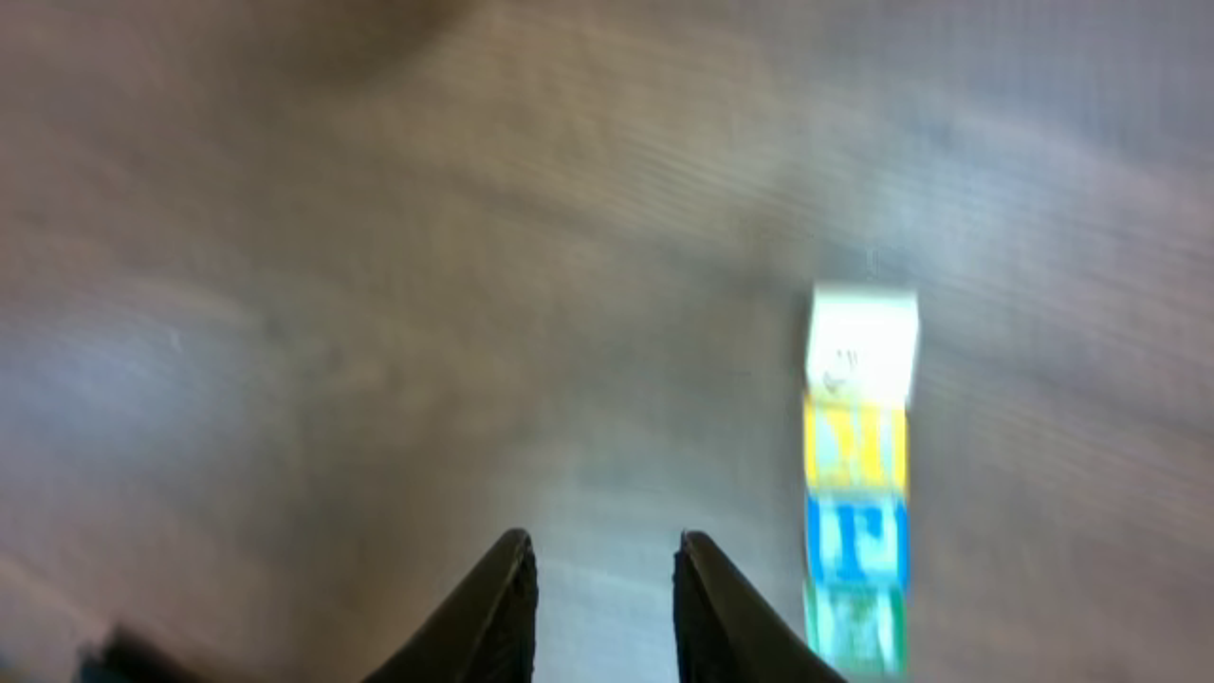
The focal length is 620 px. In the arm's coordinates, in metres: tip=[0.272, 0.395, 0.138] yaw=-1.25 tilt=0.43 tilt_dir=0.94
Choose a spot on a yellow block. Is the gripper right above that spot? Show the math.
Yellow block: at (854, 435)
Where the gripper would land: (700, 399)
Gap right in the image ≈ 0.052 m
Gap up in the image ≈ -0.005 m
Image right, in the arm's axes = (cos(yaw), sin(yaw)) = (cos(-1.25), sin(-1.25)) = (0.315, -0.949)
Image up, in the arm's axes = (-sin(yaw), cos(yaw)) = (0.949, 0.315)
Move = gap right * image right + gap up * image up = 0.052 * (0.315, -0.949) + (-0.005) * (0.949, 0.315) = (0.012, -0.051) m
New position = tip + move = (0.272, 0.395) + (0.012, -0.051) = (0.284, 0.344) m
Distance to move = sqrt(0.012^2 + (-0.051)^2) = 0.052 m
Lined up (within 0.02 m)? 0.052 >= 0.02, so no
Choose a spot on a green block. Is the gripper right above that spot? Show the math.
Green block: at (854, 615)
Where the gripper would land: (700, 399)
Gap right in the image ≈ 0.055 m
Gap up in the image ≈ -0.068 m
Image right, in the arm's axes = (cos(yaw), sin(yaw)) = (cos(-1.25), sin(-1.25)) = (0.315, -0.949)
Image up, in the arm's axes = (-sin(yaw), cos(yaw)) = (0.949, 0.315)
Move = gap right * image right + gap up * image up = 0.055 * (0.315, -0.949) + (-0.068) * (0.949, 0.315) = (-0.047, -0.074) m
New position = tip + move = (0.272, 0.395) + (-0.047, -0.074) = (0.225, 0.321) m
Distance to move = sqrt((-0.047)^2 + (-0.074)^2) = 0.088 m
Lined up (within 0.02 m)? 0.088 >= 0.02, so no
